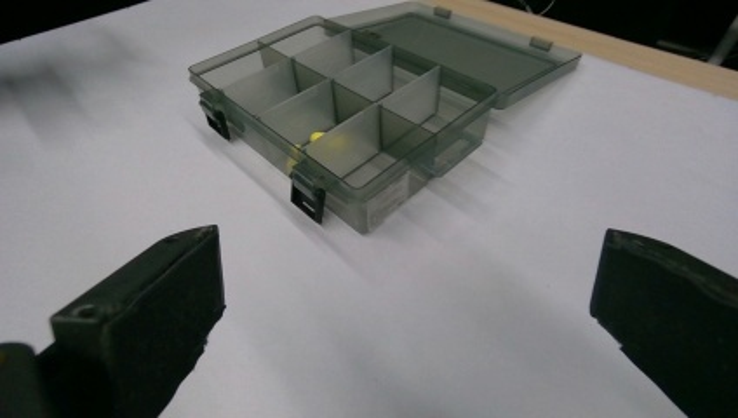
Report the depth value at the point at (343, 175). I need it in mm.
~258 millimetres

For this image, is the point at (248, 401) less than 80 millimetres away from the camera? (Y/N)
N

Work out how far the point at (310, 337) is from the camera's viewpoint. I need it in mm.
~191 millimetres

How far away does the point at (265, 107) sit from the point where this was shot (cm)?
~30.0 centimetres

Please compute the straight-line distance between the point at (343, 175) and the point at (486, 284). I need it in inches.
~4.6 inches

